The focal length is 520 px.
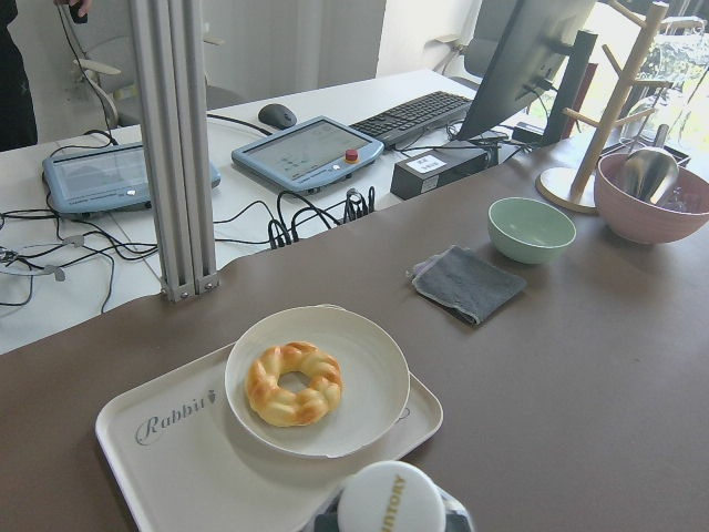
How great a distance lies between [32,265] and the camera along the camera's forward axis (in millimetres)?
823

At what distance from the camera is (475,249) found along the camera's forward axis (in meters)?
0.801

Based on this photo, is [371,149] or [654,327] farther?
[371,149]

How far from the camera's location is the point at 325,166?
1.106 metres

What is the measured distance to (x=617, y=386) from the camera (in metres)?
0.616

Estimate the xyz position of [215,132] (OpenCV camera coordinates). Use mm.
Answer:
(-336, -329, 1241)

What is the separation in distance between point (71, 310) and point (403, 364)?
20.09 inches

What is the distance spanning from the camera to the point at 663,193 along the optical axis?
84.4cm

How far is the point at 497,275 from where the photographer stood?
74.7cm

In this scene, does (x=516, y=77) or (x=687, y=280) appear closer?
(x=687, y=280)

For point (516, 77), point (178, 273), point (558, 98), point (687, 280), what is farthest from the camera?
point (558, 98)

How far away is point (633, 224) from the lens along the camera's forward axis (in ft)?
2.712

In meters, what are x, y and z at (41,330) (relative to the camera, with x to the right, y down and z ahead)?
(-0.444, 0.088, 0.729)

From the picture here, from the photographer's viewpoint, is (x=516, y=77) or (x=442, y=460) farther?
(x=516, y=77)

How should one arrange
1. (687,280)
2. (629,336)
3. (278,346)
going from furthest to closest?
(687,280), (629,336), (278,346)

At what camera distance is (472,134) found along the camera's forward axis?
105.4 cm

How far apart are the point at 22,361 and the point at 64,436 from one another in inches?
4.61

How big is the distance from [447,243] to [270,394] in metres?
0.404

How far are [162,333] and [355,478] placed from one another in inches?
19.57

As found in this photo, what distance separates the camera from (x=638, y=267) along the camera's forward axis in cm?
80.8

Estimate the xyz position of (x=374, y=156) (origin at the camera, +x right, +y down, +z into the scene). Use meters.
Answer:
(0.045, -0.253, 1.162)

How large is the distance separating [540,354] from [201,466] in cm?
41.6
